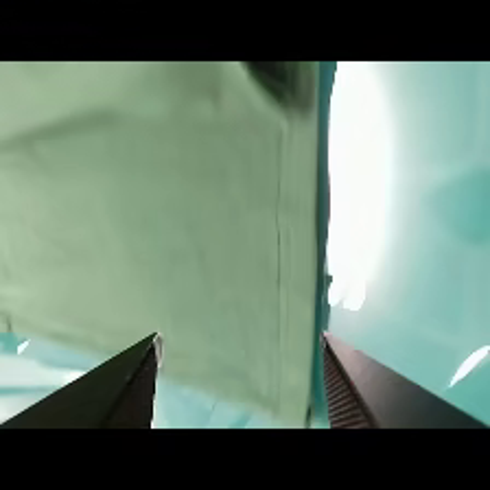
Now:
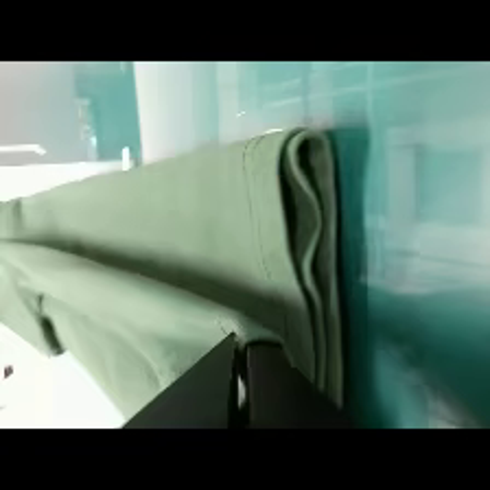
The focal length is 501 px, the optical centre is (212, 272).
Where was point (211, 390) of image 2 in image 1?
on the gripper
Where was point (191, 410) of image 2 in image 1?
on the gripper
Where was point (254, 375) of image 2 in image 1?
on the gripper
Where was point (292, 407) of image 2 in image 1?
on the gripper
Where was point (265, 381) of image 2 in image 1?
on the gripper
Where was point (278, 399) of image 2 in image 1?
on the gripper
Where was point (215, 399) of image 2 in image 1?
on the gripper
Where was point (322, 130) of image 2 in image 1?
out of view
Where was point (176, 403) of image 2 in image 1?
on the gripper
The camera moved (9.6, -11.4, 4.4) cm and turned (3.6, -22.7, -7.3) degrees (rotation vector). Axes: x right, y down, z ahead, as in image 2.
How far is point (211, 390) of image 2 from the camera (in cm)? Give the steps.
In image 1: it moves with the camera, so can't triangulate
Depth ≈ 12.1 cm
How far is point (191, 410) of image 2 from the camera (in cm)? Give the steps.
In image 1: it moves with the camera, so can't triangulate
Depth ≈ 11.1 cm
